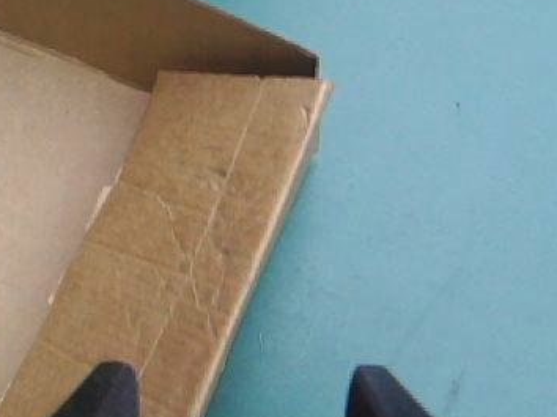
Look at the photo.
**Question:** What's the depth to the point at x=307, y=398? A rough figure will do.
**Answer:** 37 centimeters

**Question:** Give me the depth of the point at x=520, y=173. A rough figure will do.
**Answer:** 40 centimeters

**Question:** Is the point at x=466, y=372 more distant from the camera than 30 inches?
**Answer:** no

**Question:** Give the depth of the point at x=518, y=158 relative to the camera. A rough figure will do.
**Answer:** 40 centimeters

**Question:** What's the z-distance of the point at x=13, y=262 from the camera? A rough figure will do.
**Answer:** 37 centimeters

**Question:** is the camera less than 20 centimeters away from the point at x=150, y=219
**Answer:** no

